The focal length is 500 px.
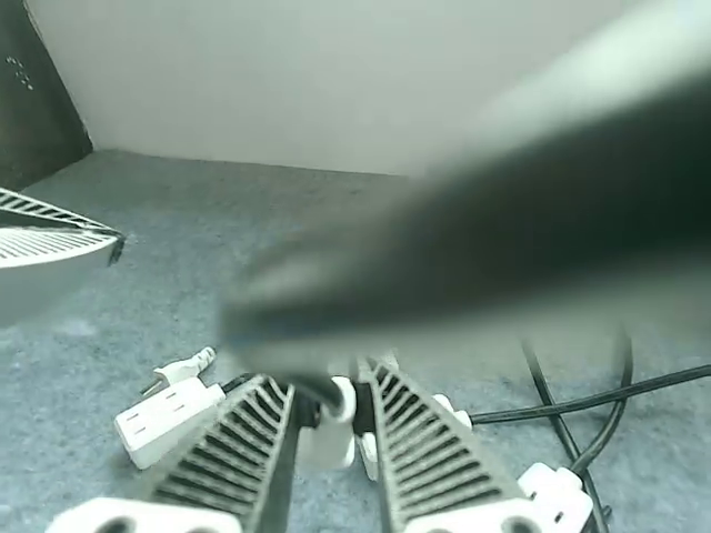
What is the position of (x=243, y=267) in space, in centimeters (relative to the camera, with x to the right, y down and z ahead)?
(-10.3, 0.0, 41.5)

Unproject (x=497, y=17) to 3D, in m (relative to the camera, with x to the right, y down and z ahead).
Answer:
(0.099, -0.192, 0.386)

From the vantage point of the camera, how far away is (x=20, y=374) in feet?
1.129

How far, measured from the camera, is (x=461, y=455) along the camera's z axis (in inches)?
3.33

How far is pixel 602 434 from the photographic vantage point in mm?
238

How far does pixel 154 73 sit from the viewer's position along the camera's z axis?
578 mm

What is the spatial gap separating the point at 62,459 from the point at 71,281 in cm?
18.6

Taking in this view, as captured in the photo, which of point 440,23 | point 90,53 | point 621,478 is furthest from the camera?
point 90,53

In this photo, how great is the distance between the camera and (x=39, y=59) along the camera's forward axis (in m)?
0.624

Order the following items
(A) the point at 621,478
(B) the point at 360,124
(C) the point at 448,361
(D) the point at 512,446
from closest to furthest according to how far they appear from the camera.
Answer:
(A) the point at 621,478 < (D) the point at 512,446 < (C) the point at 448,361 < (B) the point at 360,124

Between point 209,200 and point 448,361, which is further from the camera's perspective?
point 209,200

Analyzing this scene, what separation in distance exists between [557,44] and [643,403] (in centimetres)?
26.7

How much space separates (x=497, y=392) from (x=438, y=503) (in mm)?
212

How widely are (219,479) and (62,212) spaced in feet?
0.459

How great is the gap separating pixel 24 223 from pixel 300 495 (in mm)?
168

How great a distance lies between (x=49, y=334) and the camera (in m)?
0.377

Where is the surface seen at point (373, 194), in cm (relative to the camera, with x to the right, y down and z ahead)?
(0.5, -7.0, 48.6)

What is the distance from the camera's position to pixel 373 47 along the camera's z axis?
0.443m

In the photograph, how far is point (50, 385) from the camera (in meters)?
0.331

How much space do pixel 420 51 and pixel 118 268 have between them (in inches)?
12.68

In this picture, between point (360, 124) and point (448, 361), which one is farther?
point (360, 124)

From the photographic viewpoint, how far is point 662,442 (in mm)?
240
